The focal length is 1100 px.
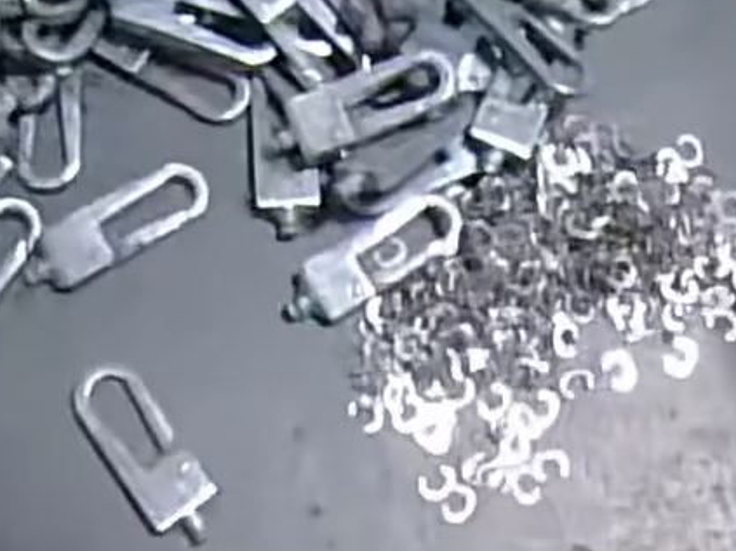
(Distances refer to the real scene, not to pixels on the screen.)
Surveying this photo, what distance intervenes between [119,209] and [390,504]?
91 millimetres

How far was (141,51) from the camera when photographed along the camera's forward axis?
26.6 centimetres

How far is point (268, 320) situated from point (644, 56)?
11.4 cm

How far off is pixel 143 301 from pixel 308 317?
37 mm

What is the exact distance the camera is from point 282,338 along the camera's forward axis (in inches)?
9.78

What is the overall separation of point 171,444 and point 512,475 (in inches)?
2.91

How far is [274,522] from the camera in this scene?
0.24 m

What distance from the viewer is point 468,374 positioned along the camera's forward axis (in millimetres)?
247

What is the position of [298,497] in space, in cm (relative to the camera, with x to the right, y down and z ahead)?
(-1.5, 4.8, 24.0)

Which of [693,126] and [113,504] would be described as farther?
[693,126]

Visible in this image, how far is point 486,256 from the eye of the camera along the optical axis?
24.8cm

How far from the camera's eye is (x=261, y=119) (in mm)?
261

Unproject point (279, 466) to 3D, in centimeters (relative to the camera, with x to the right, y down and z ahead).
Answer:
(-1.9, 4.1, 24.1)

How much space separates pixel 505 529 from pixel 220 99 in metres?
0.12

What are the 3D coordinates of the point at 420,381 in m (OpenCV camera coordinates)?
(0.012, 0.024, 0.247)

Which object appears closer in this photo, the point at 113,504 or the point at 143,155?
the point at 113,504

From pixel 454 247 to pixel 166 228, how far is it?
67mm

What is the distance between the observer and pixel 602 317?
25.0 cm

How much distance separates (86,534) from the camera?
0.24 meters

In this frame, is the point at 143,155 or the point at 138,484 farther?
the point at 143,155

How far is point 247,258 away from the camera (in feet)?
0.83
